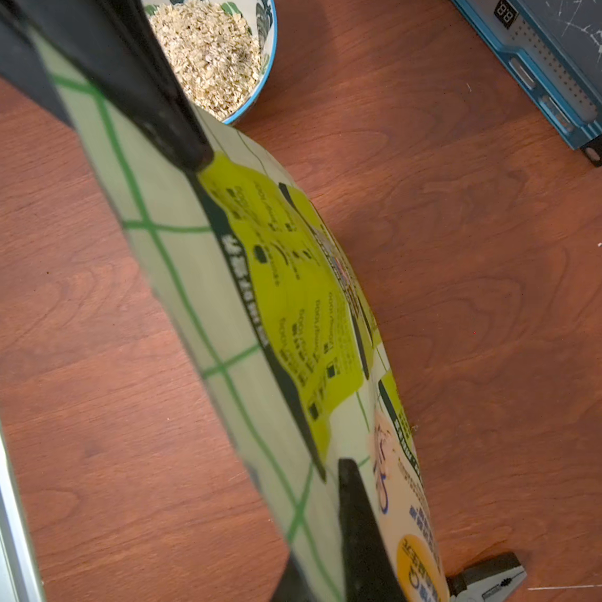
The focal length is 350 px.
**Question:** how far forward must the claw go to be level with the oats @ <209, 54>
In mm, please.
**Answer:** About 215 mm

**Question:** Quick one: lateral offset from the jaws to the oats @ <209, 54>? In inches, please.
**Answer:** 3.6 in to the left

